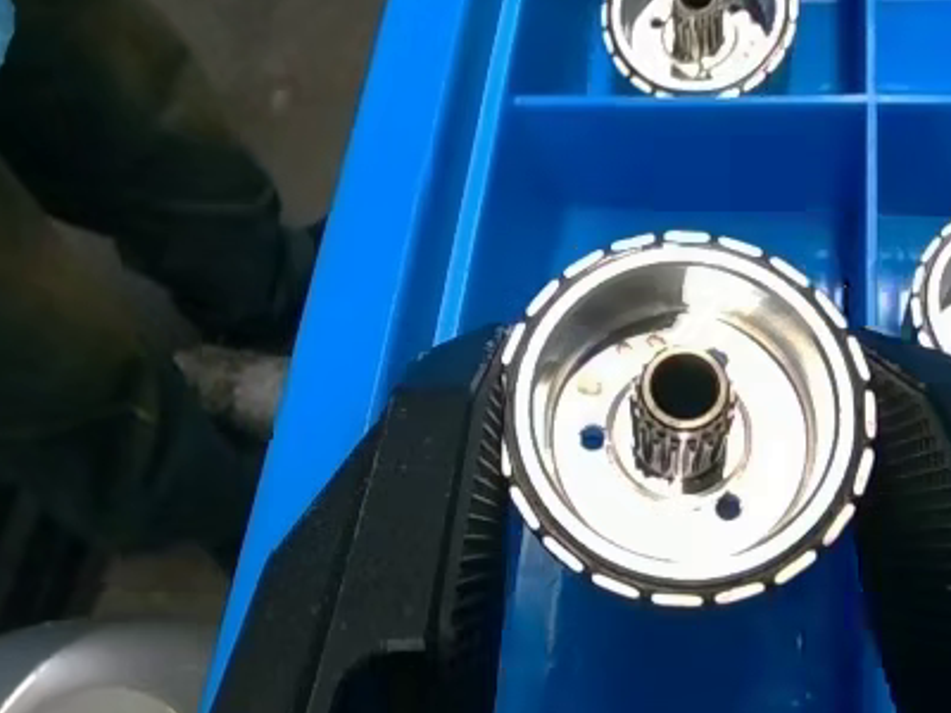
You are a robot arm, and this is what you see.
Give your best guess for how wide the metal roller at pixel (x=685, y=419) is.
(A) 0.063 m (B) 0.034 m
(B) 0.034 m
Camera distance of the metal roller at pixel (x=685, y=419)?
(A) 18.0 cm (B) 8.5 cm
(B) 8.5 cm
